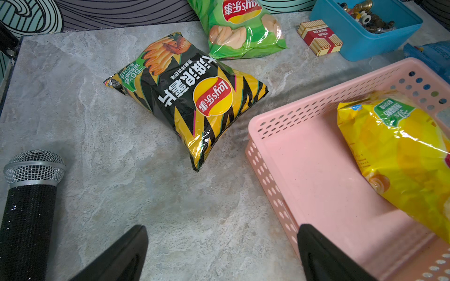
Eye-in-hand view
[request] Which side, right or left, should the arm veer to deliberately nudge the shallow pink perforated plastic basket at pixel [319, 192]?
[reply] right
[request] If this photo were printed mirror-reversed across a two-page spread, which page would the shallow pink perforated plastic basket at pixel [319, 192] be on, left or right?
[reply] left
